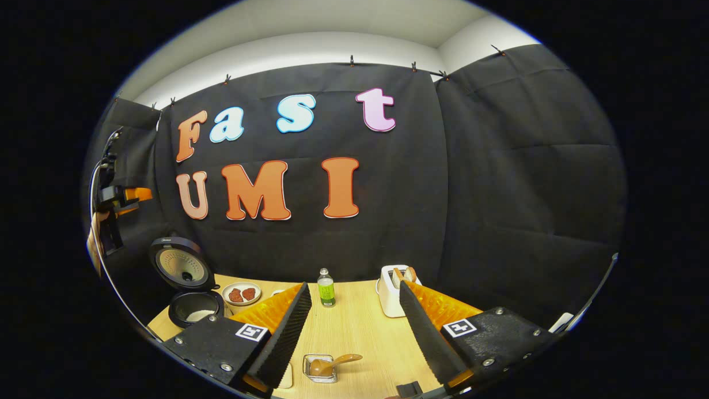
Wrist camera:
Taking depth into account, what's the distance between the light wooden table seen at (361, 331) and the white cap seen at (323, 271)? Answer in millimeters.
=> 291 mm
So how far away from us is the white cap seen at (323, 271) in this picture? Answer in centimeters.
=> 62.5 cm
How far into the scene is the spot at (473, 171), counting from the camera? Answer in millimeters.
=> 733 mm
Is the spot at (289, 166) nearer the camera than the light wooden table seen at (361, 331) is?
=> no
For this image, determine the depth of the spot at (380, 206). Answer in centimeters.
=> 84.8 cm
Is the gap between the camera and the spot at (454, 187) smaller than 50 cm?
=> no
